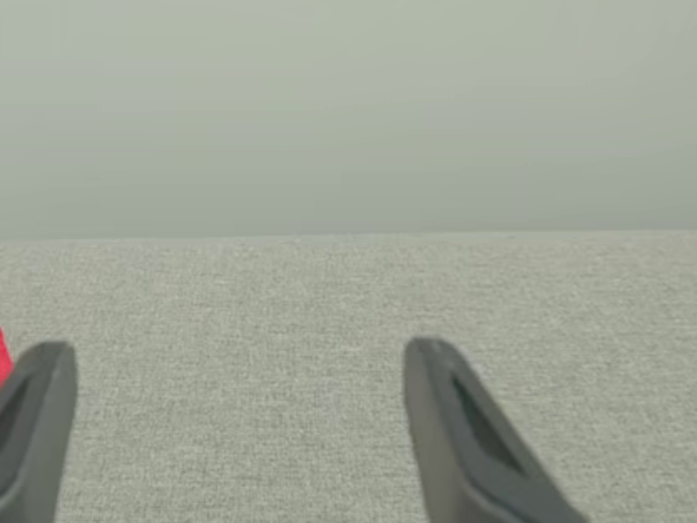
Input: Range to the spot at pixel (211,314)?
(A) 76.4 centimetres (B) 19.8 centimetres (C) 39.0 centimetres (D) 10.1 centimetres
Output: C
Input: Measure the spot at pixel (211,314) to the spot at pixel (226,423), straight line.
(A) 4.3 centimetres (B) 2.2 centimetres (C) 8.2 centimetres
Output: C
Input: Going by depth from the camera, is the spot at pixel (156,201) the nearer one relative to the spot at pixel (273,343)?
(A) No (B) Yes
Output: A
